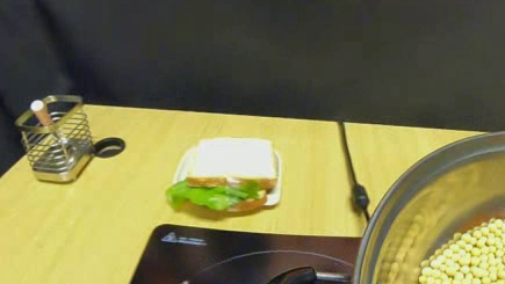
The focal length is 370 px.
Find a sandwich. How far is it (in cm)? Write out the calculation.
Position in the image: (231, 181)
Edges: (187, 175), (276, 175)
Size in the image = 276 - 187 = 89 px
Physical size: about 10.9 cm
Distance from the camera = focal length * physical size / size in the image = 370 * 10.9 / 89 = 45.3 cm
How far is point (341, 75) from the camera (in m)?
0.639
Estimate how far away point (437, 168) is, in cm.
20.3
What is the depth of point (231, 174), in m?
0.437
